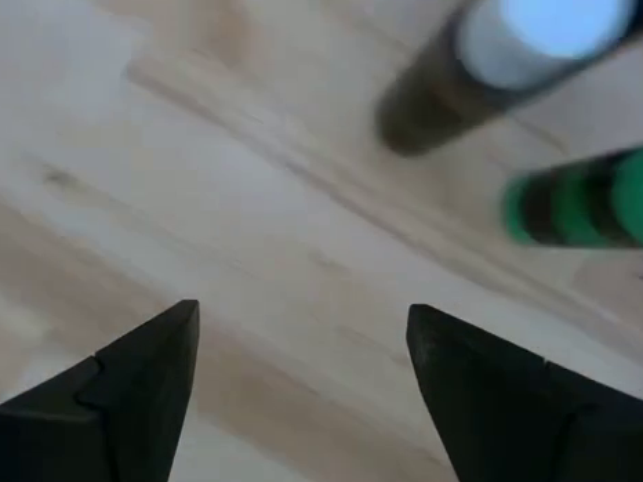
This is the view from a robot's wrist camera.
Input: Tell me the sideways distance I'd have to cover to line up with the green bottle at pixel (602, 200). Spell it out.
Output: four inches to the right
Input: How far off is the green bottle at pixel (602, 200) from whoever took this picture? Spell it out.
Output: five inches
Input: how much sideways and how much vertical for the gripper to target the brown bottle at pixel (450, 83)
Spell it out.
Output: two inches to the right / two inches up
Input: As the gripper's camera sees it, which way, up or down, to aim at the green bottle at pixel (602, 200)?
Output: up
